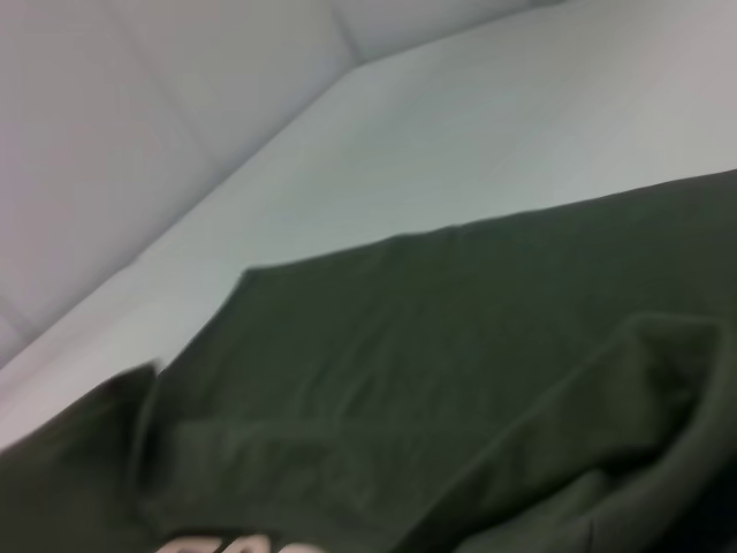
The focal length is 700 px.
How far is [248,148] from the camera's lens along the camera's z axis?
3.841 ft

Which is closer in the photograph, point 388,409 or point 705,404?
point 705,404

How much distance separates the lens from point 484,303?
0.482m

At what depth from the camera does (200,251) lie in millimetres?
882

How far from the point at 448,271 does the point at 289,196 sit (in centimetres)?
40.3

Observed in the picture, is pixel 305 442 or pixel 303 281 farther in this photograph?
pixel 303 281

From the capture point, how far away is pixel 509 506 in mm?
332

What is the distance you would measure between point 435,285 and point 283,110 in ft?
2.559

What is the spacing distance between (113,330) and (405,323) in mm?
435

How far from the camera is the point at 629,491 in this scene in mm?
308

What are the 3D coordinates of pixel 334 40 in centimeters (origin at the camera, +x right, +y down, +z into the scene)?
(-7.5, -44.3, 130.5)

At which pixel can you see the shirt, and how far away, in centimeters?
(462, 345), 45.6 centimeters

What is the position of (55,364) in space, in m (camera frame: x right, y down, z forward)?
(-0.364, 0.098, 0.803)

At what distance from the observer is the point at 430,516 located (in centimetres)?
34.3

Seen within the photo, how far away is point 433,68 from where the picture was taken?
1.058 meters

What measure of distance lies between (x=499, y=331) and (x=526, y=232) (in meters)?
0.116

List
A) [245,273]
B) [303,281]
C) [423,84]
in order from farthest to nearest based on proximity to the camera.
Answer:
[423,84] > [245,273] > [303,281]

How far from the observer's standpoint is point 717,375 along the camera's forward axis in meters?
0.334
